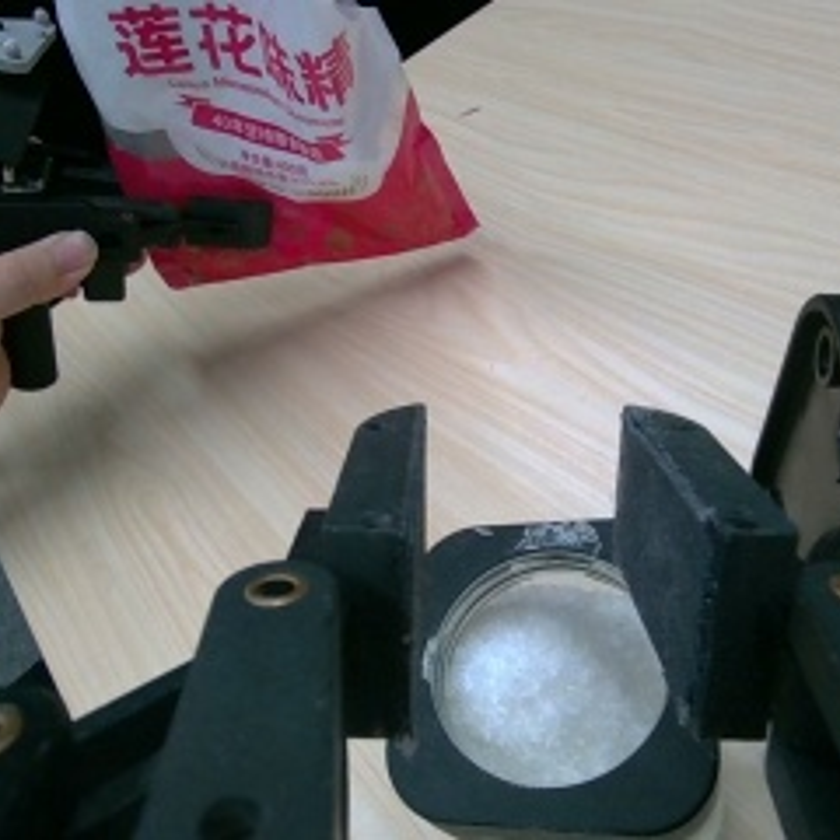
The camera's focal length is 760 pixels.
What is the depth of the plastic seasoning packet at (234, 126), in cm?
31.6
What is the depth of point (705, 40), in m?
0.482
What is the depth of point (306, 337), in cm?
40.7
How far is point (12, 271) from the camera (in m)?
0.300
